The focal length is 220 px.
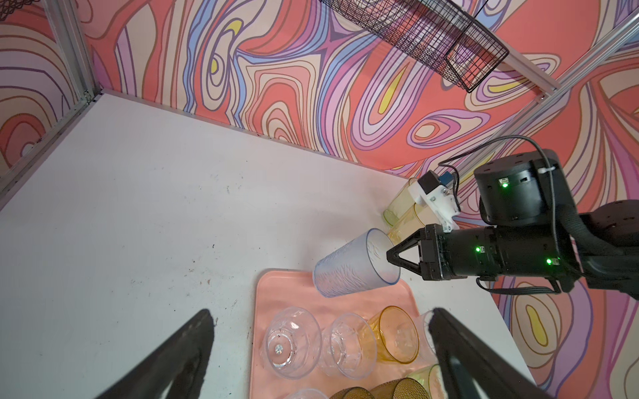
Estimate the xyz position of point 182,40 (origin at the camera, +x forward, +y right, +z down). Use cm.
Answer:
(51.5, -31.9, -33.4)

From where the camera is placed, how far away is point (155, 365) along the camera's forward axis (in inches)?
2.56

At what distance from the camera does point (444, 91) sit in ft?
2.256

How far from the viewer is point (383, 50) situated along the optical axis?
0.587m

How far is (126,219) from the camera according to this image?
1.306 ft

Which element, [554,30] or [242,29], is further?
[554,30]

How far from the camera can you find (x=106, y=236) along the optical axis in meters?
0.371

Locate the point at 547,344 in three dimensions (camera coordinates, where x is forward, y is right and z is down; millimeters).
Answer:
(597, 606, 375)

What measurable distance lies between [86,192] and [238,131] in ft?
1.200

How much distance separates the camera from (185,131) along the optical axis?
570 mm

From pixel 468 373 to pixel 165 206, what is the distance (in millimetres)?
510

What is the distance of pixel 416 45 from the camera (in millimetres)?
535

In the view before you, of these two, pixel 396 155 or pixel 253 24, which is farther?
pixel 396 155

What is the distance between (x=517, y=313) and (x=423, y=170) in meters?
0.523

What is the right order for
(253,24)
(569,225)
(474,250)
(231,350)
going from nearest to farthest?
(569,225), (474,250), (231,350), (253,24)

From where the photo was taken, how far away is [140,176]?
45.3 cm

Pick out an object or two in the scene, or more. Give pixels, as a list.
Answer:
- yellow-green glass (397, 207)
- tall blue-grey glass (349, 272)

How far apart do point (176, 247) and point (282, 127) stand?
44.1cm
